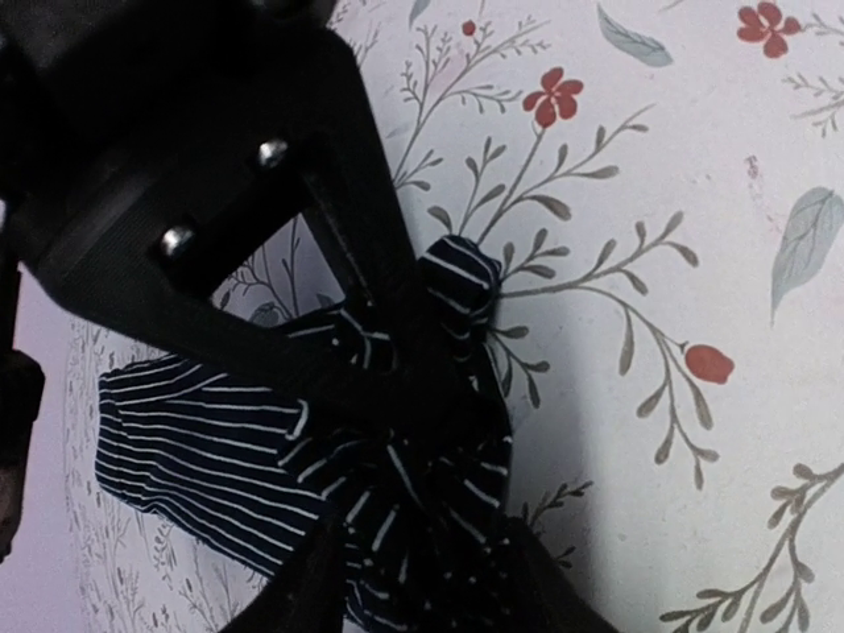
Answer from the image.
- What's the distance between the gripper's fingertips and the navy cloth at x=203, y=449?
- 11.9 cm
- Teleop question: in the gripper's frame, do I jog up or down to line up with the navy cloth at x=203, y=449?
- down
